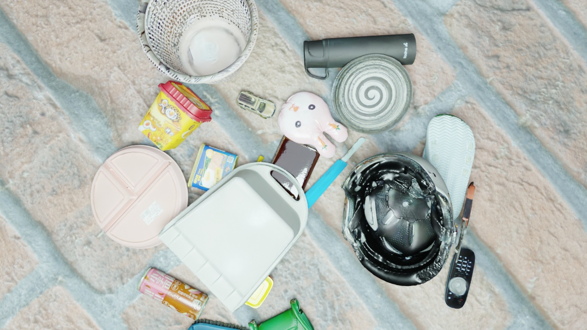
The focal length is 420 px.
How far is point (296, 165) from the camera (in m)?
0.940
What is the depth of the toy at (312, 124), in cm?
93.6
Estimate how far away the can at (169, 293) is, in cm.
91.5
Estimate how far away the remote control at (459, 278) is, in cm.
94.3
